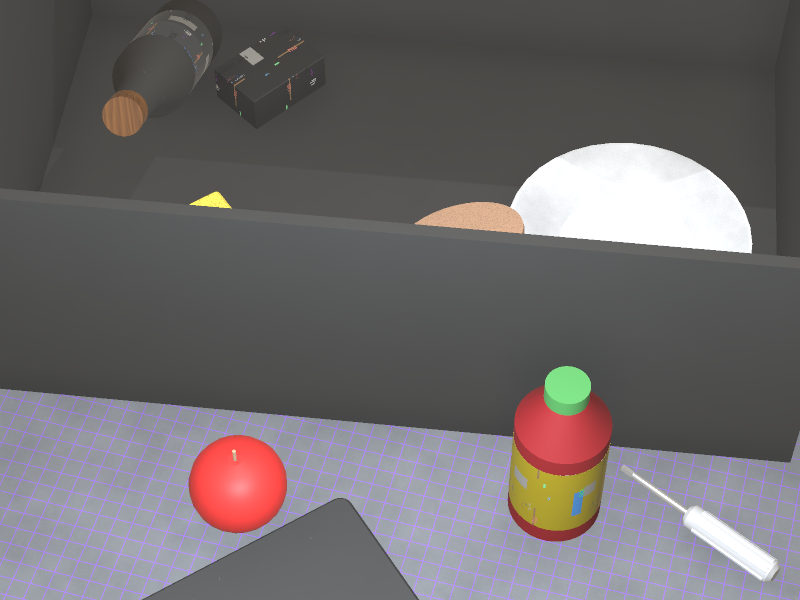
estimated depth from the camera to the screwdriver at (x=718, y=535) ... 132 cm
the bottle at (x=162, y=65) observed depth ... 145 cm
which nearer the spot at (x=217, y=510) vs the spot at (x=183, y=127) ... the spot at (x=217, y=510)
